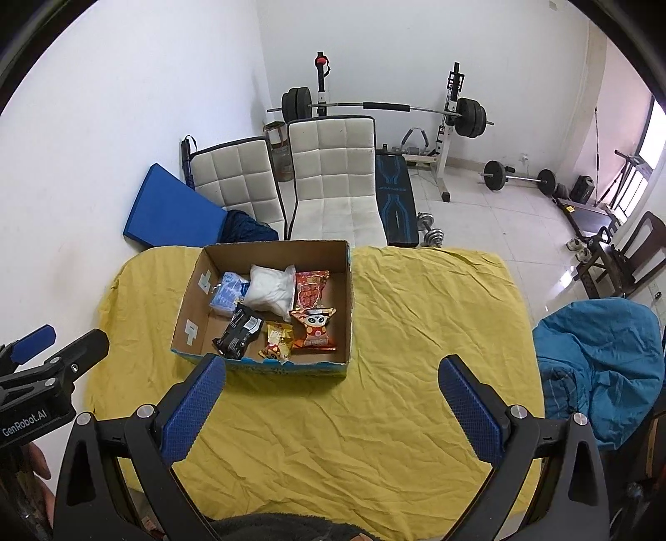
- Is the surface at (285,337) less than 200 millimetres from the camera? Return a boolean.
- false
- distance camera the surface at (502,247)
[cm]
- 150.9 centimetres
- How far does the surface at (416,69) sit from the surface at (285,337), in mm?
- 2079 millimetres
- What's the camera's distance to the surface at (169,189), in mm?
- 748 millimetres
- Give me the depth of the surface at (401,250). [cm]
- 61.8 centimetres
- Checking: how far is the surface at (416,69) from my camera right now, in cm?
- 136.9 centimetres
